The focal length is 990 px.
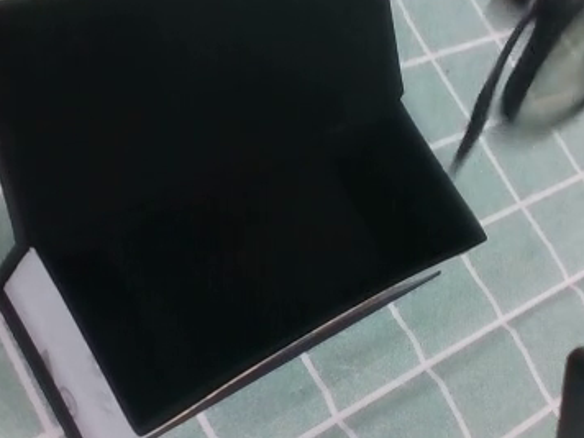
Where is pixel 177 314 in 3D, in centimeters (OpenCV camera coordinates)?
(-3.4, 2.8, 29.4)

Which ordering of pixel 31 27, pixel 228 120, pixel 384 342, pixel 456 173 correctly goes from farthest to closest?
pixel 456 173
pixel 384 342
pixel 228 120
pixel 31 27

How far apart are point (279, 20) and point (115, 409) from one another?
141 mm

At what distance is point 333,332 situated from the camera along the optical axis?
363mm

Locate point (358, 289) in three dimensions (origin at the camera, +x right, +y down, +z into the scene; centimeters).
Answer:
(2.2, 2.4, 33.0)

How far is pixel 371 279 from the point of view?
0.33 metres

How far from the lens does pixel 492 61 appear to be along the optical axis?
48.5 cm

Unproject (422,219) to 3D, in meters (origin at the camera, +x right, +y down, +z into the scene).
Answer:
(0.047, 0.000, 0.356)

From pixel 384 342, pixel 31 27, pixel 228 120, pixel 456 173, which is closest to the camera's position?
pixel 31 27

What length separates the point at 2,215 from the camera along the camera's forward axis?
0.33 m

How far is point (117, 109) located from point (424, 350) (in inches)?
6.32

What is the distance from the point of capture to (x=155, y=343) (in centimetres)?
28.7

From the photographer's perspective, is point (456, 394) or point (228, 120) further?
point (456, 394)

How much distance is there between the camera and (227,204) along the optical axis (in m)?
0.32

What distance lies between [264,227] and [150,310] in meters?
0.05

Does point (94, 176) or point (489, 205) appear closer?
point (94, 176)

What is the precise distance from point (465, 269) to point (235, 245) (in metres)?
0.14

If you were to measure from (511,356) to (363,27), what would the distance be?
0.486 ft

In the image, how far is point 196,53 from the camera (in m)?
0.31

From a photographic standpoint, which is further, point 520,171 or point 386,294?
point 520,171

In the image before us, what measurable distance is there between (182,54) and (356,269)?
0.09 meters

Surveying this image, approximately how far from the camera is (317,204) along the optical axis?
33.7cm

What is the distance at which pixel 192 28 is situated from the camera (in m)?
0.31
